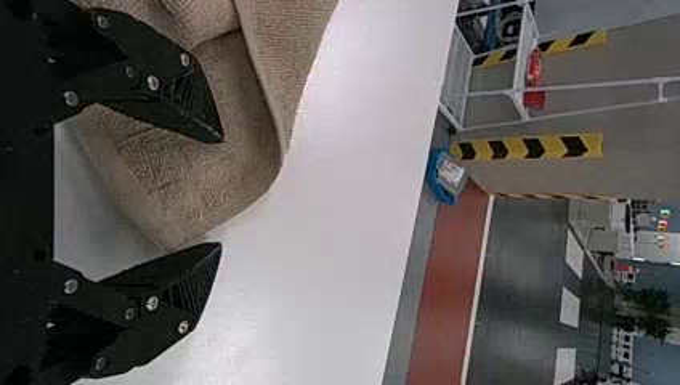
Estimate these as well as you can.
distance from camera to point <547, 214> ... 4528 mm
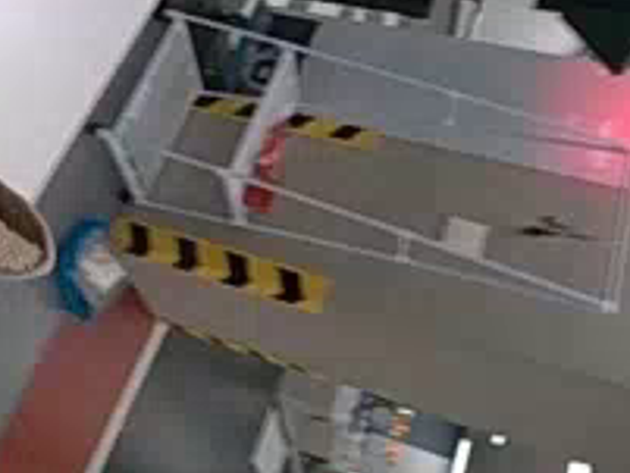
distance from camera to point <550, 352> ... 2098 mm
